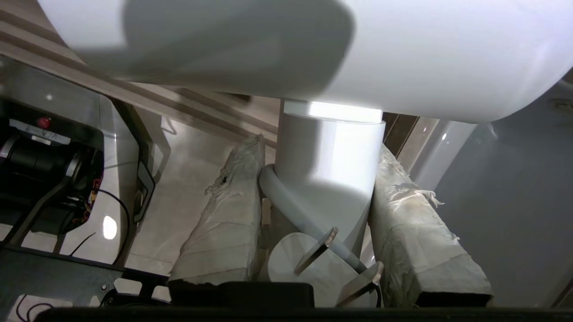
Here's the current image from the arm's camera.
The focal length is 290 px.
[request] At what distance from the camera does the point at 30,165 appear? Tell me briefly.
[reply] 67.3 centimeters or so.
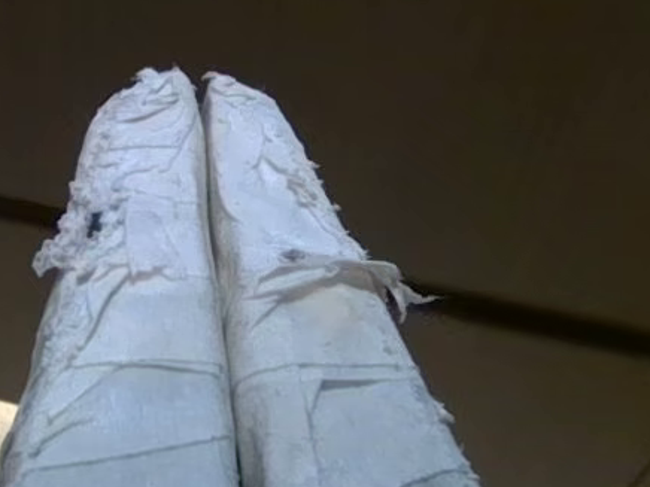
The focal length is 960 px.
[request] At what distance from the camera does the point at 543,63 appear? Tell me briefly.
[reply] 46.6 centimeters or so.
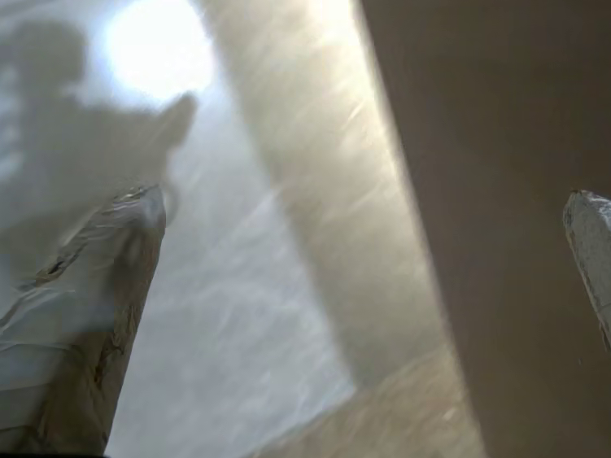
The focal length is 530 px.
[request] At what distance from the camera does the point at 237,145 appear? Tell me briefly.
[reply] 58.1 centimeters or so.
